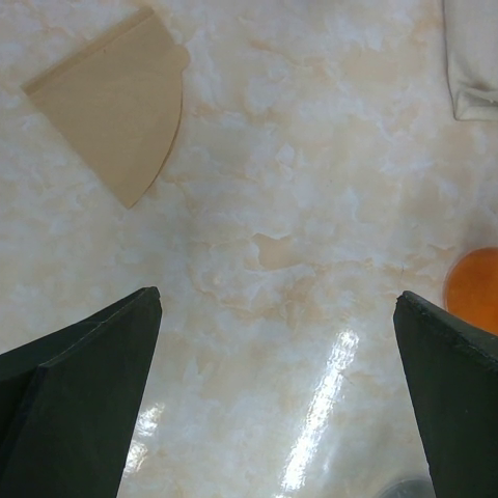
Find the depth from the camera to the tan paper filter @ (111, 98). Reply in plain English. The estimated depth of the tan paper filter @ (111, 98) from the camera is 30.4 cm.
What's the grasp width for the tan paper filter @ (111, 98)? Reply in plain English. The span of the tan paper filter @ (111, 98) from edge to edge is 11.5 cm.
